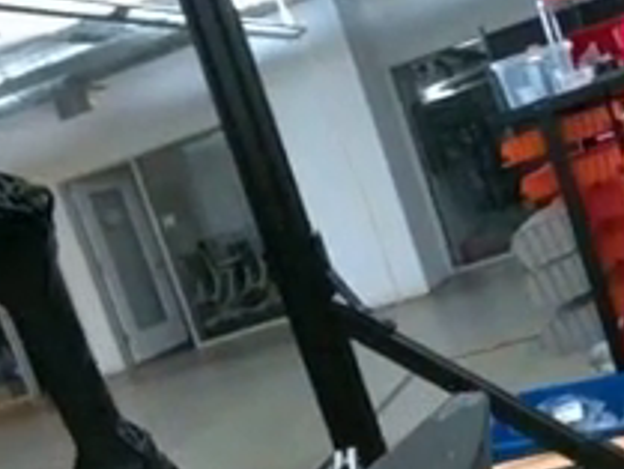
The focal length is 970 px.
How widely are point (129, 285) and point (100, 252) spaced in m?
0.240

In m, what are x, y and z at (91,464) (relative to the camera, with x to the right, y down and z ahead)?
(-0.197, 0.211, 0.923)

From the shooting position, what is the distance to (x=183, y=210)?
17.689ft

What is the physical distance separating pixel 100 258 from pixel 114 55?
3.593 ft

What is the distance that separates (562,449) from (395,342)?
168 mm

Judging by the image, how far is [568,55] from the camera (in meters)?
2.790

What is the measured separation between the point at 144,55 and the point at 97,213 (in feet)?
2.923

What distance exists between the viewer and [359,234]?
5479 millimetres

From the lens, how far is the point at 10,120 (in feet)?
18.312

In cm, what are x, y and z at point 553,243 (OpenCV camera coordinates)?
(72.3, 2.7, 280.8)

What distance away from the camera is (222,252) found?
210.92 inches

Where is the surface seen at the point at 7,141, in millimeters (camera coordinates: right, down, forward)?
(-1615, -497, 5593)

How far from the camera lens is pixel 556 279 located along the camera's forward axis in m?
2.827

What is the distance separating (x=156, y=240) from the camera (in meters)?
5.425

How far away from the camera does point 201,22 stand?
82.0 centimetres

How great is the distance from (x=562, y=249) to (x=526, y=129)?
1.211 feet

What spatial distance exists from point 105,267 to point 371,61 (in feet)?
6.053

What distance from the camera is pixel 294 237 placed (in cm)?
82.7
